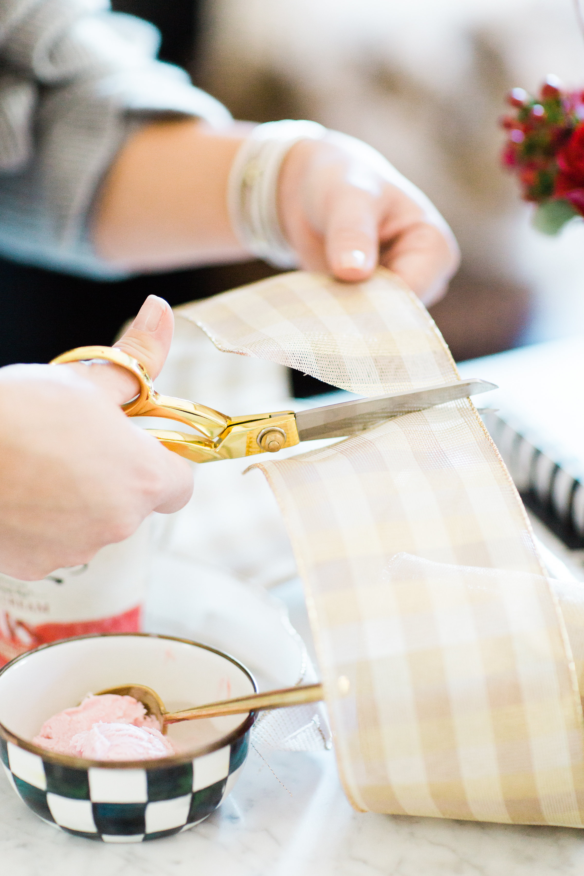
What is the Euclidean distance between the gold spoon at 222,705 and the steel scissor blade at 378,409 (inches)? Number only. 6.4
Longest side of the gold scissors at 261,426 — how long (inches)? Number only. 8.7
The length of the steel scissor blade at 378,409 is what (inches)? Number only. 4.0
